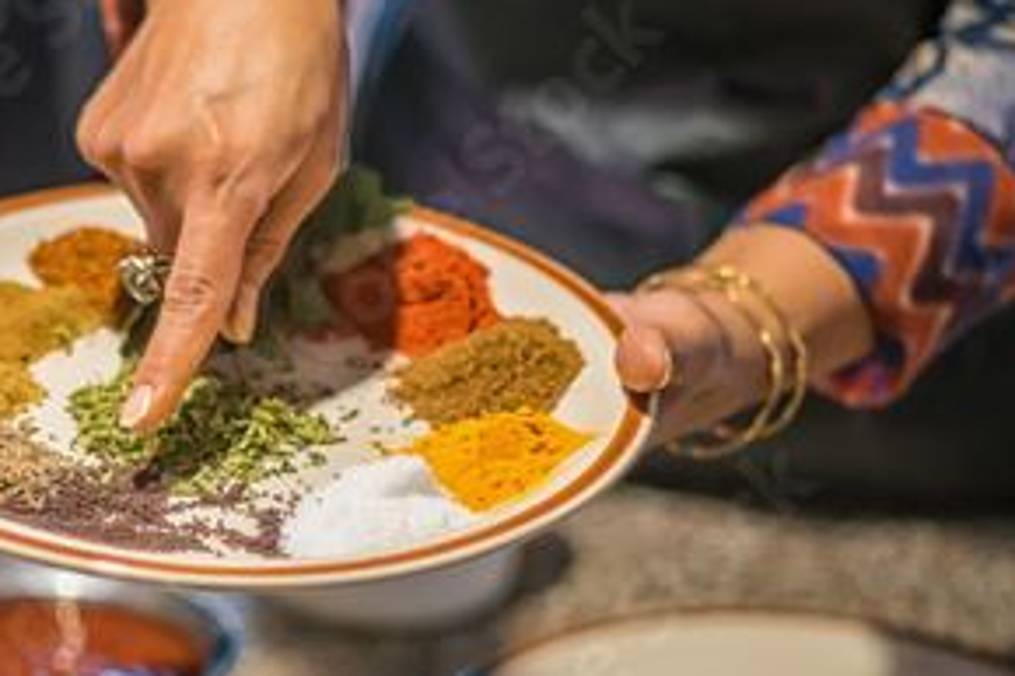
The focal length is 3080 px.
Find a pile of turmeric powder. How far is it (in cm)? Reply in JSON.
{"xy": [498, 457], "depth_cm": 89.4}
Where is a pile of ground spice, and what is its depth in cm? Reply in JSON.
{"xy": [148, 516], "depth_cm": 86.5}
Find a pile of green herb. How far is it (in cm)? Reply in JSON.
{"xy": [201, 432], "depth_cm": 91.5}
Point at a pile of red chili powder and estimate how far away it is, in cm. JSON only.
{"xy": [414, 295], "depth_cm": 98.2}
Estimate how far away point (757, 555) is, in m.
1.179
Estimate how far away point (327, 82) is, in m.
0.966
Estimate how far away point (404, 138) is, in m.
1.259
